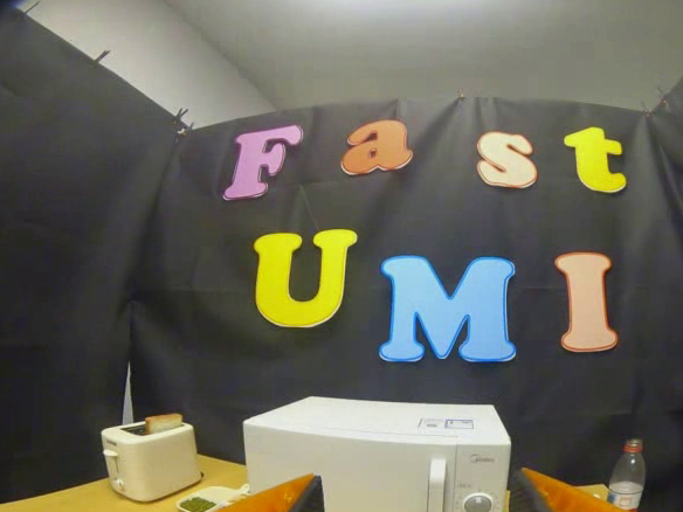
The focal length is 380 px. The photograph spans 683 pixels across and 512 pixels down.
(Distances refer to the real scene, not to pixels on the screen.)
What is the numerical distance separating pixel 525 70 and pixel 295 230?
1.97 metres

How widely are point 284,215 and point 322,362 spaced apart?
52.7cm

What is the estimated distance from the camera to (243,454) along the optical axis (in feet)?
3.03

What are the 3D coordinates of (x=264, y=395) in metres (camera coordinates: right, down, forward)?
(-0.224, 0.424, 0.973)

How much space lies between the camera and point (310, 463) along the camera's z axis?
0.47m

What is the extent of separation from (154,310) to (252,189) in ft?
1.81

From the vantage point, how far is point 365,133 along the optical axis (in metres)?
1.23

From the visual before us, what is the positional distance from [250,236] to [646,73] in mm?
2470

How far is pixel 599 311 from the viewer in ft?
2.59

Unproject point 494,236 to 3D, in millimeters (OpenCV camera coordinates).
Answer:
(395, -69, 953)

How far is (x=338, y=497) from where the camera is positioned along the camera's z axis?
1.445 ft

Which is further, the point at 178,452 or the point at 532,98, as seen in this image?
the point at 532,98

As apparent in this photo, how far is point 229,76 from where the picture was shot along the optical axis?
7.768 feet

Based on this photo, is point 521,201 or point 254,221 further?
point 254,221

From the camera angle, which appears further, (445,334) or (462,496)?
(445,334)

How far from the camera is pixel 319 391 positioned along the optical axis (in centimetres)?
93.2

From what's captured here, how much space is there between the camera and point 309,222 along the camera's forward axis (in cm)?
114.4
